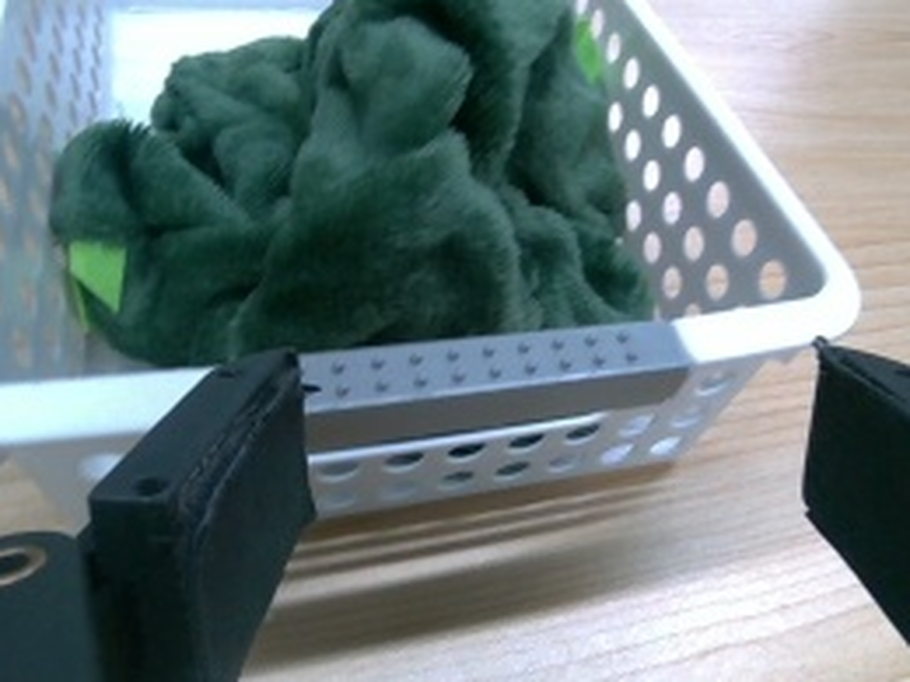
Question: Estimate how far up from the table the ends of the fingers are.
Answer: 3.4 inches

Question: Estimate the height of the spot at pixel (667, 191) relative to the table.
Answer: 1.9 inches

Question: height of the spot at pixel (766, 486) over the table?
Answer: 0.0 inches

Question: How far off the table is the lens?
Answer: 6.9 inches

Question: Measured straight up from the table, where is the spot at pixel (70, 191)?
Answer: 1.7 inches

